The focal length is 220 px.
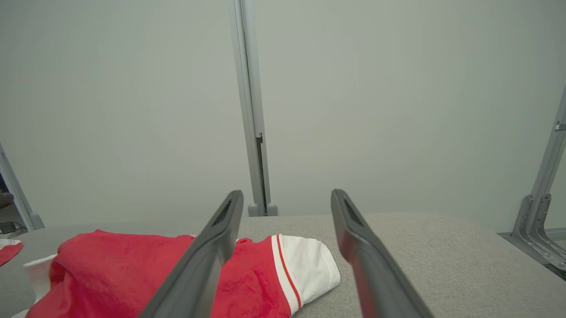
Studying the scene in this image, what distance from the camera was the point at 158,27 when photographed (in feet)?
2.07

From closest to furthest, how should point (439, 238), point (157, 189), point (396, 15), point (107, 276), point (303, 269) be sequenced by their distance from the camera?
point (107, 276) → point (303, 269) → point (439, 238) → point (396, 15) → point (157, 189)

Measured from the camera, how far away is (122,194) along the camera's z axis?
0.82 m

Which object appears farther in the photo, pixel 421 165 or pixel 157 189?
pixel 157 189

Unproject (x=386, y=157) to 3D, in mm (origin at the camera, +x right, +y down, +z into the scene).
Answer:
(342, -67, 712)

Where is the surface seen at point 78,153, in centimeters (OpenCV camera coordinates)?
(-75.2, -8.8, 78.0)

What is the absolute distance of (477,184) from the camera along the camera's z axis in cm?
71.8

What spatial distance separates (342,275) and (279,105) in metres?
0.54

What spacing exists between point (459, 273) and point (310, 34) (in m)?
0.65

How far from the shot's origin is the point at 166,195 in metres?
0.81

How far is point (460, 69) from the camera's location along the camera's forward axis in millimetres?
611

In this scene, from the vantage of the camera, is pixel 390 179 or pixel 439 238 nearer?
pixel 439 238

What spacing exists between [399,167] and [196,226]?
64.2 centimetres

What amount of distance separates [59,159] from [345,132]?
1050mm

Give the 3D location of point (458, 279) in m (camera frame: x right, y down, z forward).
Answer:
(0.229, 0.133, 0.275)

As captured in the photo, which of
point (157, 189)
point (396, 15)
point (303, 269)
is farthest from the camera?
point (157, 189)

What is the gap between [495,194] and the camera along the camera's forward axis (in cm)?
72.4

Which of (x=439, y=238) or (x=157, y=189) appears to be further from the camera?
(x=157, y=189)

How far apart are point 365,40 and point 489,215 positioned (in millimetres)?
743

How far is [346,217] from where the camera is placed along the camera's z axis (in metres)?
0.09

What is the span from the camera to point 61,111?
73.0 cm

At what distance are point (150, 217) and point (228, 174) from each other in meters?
0.37

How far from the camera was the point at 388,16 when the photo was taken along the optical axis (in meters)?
0.58
